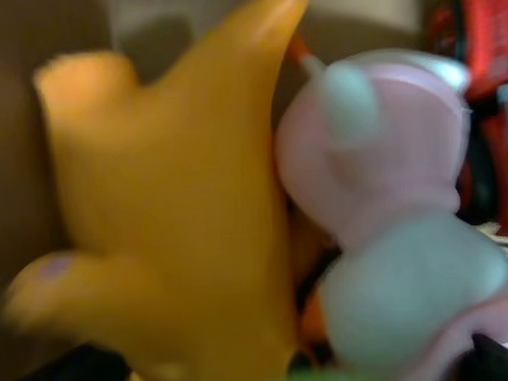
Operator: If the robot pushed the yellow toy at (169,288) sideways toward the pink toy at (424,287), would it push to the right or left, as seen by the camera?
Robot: right
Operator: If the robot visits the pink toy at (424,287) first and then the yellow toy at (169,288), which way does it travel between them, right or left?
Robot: left
